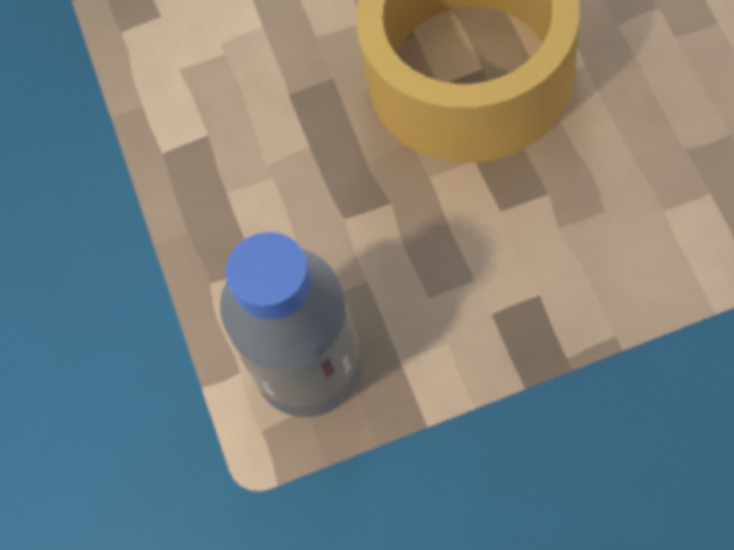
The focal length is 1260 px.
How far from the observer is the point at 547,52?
0.554 metres

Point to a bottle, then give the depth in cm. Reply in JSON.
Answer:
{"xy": [291, 325], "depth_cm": 47.4}

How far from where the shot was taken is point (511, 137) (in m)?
0.575

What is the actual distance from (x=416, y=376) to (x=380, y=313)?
3.4 cm

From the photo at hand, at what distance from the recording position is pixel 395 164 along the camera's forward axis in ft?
1.949

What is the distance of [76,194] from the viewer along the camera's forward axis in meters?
0.607

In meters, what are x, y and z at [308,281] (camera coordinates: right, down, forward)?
(-0.022, 0.003, 0.468)

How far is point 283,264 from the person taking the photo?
46.5cm

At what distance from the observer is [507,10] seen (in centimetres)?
62.0

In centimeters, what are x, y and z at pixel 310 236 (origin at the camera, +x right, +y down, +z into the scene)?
(-2.6, -1.8, 58.3)

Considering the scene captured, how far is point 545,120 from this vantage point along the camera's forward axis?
0.580 meters

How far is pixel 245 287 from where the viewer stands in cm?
46.2
